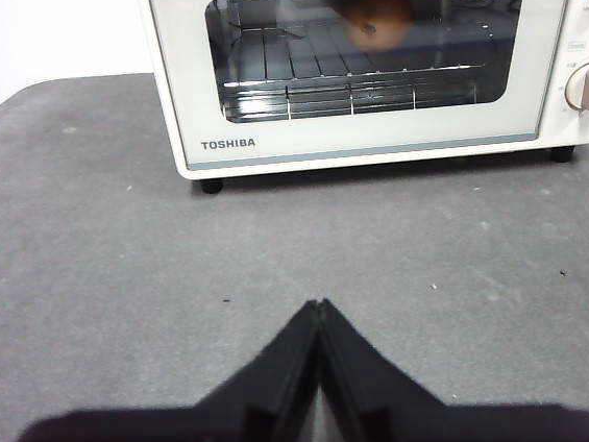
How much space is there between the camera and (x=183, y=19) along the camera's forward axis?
12.73 inches

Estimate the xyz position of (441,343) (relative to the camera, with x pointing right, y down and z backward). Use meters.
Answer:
(0.082, 0.069, -0.262)

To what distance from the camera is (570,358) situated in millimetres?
247

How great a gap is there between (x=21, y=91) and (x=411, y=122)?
1.978ft

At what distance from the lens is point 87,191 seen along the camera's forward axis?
443 mm

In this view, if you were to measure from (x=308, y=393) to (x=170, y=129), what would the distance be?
0.301 meters

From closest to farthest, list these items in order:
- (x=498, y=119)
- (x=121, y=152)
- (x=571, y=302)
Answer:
(x=571, y=302) < (x=498, y=119) < (x=121, y=152)

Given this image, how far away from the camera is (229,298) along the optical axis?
30.7 cm

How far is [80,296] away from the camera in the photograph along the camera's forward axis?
1.057 ft

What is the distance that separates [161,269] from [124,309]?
4.0 centimetres

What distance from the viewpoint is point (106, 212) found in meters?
0.410

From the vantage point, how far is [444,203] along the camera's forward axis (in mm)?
378

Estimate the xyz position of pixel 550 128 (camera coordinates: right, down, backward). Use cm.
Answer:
(21.1, -7.6, -38.2)

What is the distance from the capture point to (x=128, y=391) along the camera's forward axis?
256 mm

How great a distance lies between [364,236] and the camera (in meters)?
0.350

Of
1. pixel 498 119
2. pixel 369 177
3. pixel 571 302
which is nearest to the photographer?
pixel 571 302

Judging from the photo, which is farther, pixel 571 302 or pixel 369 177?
pixel 369 177

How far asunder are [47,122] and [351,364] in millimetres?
609

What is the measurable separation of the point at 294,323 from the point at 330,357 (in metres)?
0.018

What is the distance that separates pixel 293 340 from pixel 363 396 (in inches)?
1.04

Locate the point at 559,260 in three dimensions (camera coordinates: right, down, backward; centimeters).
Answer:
(17.7, 2.6, -31.0)

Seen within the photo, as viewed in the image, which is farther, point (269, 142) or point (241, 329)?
point (269, 142)

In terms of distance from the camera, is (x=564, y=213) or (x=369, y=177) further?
(x=369, y=177)
